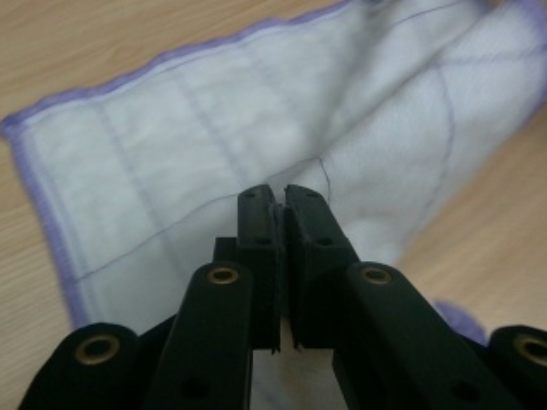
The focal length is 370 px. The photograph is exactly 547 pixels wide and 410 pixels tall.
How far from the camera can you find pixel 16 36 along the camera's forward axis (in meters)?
0.204

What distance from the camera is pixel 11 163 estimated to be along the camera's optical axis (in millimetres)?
166

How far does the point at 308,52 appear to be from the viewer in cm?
22.0

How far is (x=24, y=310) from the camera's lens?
0.138 m

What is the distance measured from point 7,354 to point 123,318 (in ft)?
0.143

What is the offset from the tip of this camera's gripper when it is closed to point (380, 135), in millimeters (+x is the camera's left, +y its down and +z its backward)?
(-41, -34, -33)

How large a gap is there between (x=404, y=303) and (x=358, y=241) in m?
0.081

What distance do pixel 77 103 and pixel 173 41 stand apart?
6.7 cm

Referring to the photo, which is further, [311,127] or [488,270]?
[311,127]

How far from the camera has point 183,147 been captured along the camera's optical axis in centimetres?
18.0

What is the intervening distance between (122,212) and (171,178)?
0.027 m

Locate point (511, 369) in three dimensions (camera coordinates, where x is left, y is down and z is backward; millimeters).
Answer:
(-35, 24, -57)

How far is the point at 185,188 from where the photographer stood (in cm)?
17.0

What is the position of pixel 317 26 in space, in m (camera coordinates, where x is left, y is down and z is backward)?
(-0.026, -0.110, -0.231)

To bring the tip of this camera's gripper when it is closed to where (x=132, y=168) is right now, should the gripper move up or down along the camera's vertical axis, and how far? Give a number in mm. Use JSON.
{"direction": "up", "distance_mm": 25}

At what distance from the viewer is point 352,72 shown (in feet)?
0.687

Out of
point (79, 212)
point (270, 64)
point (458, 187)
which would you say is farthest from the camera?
point (270, 64)

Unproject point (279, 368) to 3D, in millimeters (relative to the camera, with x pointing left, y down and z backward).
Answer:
(-2, 56, -128)

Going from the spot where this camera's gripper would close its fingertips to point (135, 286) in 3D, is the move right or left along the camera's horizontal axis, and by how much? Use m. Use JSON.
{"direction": "left", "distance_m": 0.056}

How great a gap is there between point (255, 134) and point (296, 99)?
33mm

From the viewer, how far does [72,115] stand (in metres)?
0.182

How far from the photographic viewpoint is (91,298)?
143 mm

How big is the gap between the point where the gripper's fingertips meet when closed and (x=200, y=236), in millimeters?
56

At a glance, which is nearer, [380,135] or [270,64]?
[380,135]

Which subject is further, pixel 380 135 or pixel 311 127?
pixel 311 127

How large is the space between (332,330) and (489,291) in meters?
0.113

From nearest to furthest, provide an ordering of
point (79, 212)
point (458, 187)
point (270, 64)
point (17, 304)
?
1. point (17, 304)
2. point (79, 212)
3. point (458, 187)
4. point (270, 64)
